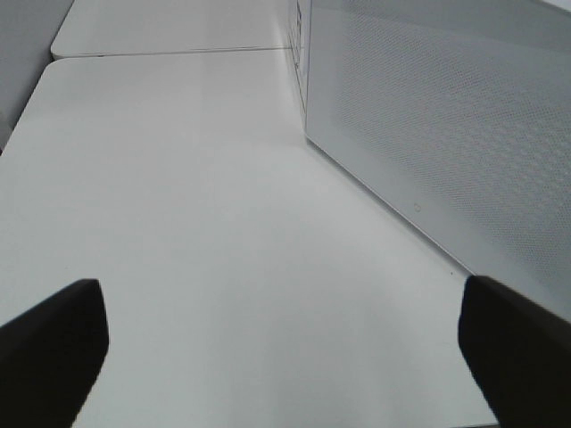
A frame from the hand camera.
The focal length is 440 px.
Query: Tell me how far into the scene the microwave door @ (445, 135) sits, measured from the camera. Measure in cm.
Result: about 34.0 centimeters
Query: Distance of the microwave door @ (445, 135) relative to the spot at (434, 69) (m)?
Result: about 0.051 meters
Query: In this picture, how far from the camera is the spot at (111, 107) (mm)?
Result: about 574 millimeters
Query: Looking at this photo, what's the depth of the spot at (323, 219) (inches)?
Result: about 17.5 inches
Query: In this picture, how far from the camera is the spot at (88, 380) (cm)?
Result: about 11.1 centimeters
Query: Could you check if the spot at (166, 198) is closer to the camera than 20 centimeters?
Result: no
